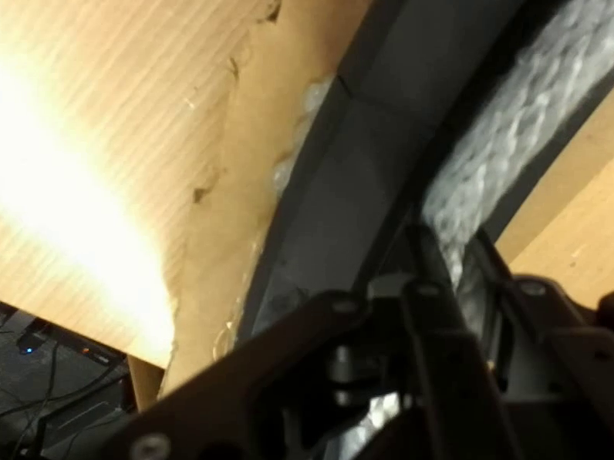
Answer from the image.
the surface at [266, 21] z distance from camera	7.6 inches
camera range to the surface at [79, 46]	7.5 inches
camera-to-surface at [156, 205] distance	9.0 inches
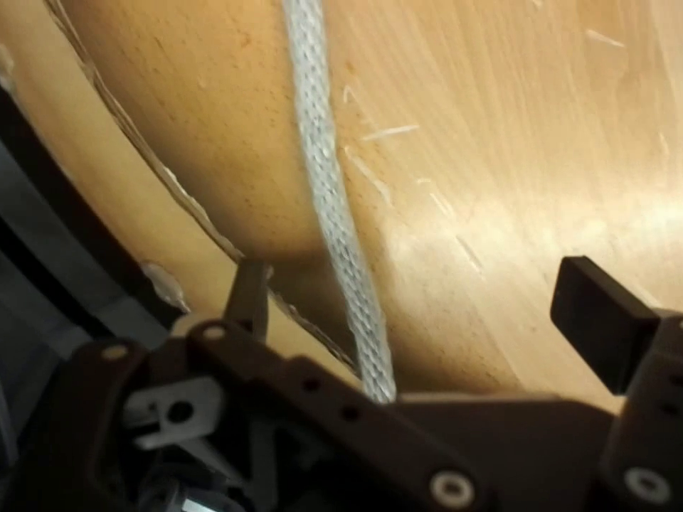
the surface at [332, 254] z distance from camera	11.8 inches
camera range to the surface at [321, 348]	13.0 inches
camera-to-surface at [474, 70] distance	10.0 inches
